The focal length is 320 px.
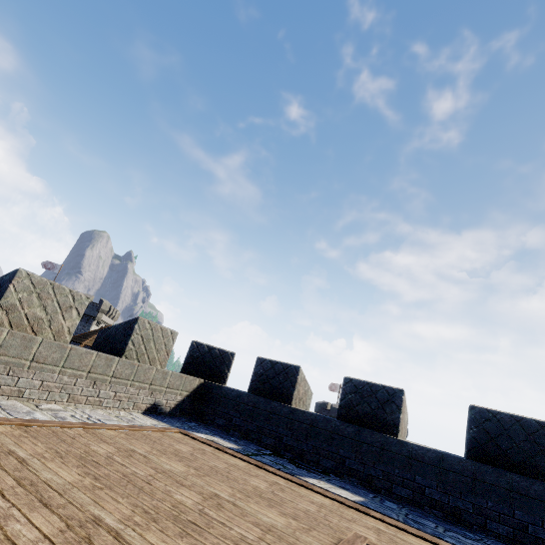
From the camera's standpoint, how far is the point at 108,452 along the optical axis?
3.98m

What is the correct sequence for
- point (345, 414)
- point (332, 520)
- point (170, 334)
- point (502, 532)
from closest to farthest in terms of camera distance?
1. point (332, 520)
2. point (502, 532)
3. point (345, 414)
4. point (170, 334)

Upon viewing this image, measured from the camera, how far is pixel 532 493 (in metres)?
5.03

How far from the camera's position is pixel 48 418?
15.5 ft

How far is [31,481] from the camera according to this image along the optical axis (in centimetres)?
270

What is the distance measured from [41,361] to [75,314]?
102cm

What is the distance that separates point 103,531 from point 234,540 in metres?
1.04

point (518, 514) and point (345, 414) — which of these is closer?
point (518, 514)

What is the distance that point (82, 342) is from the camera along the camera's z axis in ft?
90.7

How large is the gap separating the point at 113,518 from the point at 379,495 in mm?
5089

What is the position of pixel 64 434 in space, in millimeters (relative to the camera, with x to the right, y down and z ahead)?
(-2727, 2147, 4203)

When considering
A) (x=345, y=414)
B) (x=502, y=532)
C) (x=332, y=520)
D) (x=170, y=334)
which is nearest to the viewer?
(x=332, y=520)

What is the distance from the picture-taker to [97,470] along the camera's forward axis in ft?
10.9

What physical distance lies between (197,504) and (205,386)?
5854 mm

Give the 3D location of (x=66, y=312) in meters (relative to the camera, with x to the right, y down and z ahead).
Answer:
(-3.89, 0.79, 6.11)

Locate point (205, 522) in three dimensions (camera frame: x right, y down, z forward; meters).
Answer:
(-0.60, 2.25, 2.83)

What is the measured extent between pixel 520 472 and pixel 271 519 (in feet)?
16.1

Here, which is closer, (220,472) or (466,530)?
(220,472)

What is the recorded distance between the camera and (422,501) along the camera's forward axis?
563cm

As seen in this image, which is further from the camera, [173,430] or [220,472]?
[173,430]

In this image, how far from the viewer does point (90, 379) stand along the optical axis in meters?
6.26

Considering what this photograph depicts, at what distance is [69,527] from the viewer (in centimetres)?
220

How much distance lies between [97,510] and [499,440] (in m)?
6.51
